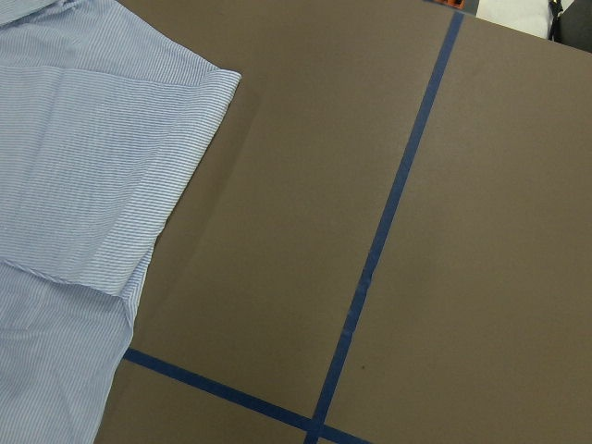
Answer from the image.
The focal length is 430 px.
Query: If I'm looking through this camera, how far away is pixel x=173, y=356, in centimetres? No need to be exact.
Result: 35
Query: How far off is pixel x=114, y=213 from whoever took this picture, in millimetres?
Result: 364
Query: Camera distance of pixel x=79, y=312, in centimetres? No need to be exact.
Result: 36
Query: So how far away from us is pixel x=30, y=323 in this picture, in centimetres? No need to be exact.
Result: 35
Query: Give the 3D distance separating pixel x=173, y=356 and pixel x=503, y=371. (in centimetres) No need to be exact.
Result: 27
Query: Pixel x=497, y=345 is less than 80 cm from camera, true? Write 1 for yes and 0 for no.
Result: 1
